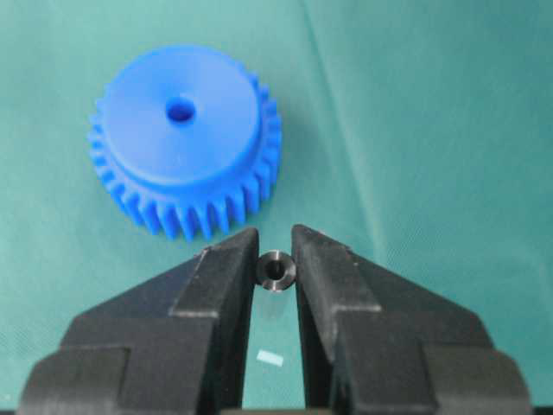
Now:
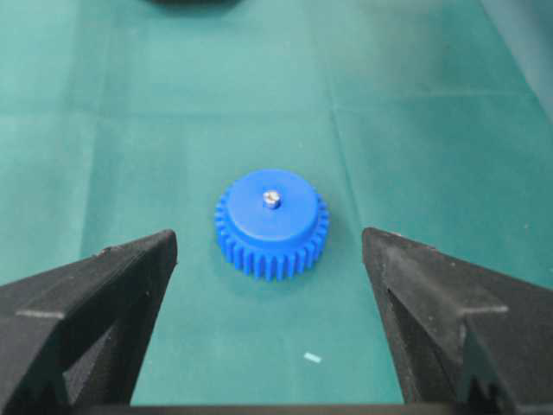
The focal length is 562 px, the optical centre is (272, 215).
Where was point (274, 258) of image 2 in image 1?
[191, 209]
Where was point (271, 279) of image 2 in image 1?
[194, 238]
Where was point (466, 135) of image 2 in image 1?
out of view
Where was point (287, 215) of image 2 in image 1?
[207, 137]
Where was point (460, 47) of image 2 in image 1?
out of view
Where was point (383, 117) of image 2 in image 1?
out of view
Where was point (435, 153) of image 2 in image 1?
out of view
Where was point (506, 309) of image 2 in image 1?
on the gripper
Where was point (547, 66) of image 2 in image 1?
out of view
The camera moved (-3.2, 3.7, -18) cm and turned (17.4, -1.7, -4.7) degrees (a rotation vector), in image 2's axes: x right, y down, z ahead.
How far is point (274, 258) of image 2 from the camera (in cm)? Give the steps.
Same point in image 1: (191, 209)
Lens distortion: small
Corrected for the turn = (191, 209) rotated by (-17.4, 1.7, 4.7) degrees = (199, 378)
Shift in y = 378 - 258 = 120 px
Pixels from centre = 378 - 215 = 163 px
Depth = (focal length * move down - pixels from centre * move ahead) / shift = (562 * 3.7 - 163 * (-18)) / 120 = (2079.4 - (-2934)) / 120 = 5013.4 / 120 = 41.8 cm
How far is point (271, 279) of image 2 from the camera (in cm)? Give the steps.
Same point in image 1: (194, 238)
Lens distortion: small
Corrected for the turn = (194, 238) rotated by (-17.4, 1.7, 4.7) degrees = (198, 410)
Shift in y = 410 - 279 = 131 px
Pixels from centre = 410 - 215 = 195 px
Depth = (focal length * move down - pixels from centre * move ahead) / shift = (562 * 3.7 - 195 * (-18)) / 131 = (2079.4 - (-3510)) / 131 = 5589.4 / 131 = 42.7 cm
